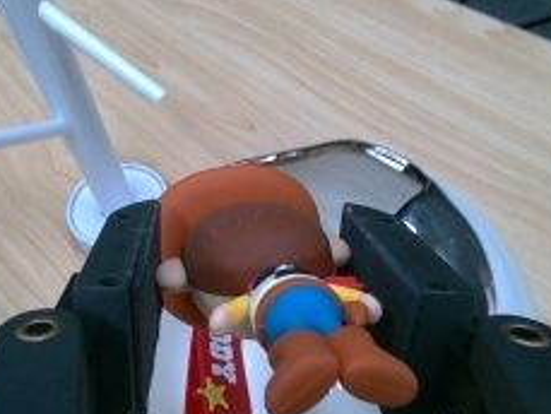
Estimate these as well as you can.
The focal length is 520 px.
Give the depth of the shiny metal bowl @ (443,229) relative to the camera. 5.4 in
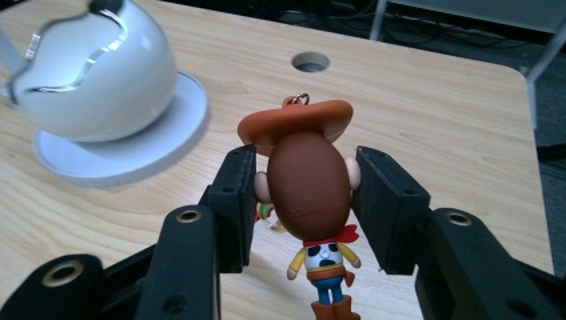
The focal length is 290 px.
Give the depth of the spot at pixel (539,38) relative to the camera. 62.1 in
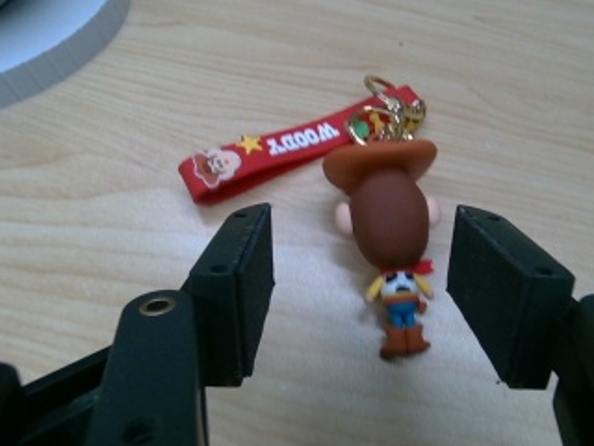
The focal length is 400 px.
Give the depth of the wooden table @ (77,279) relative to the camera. 5.8 in
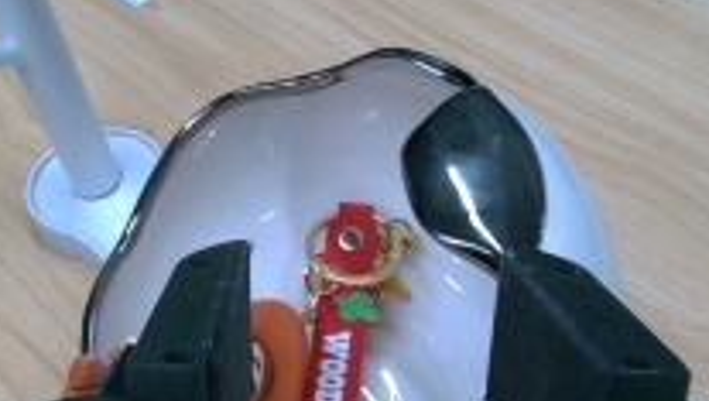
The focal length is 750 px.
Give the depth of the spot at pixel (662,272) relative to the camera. 10.7 in
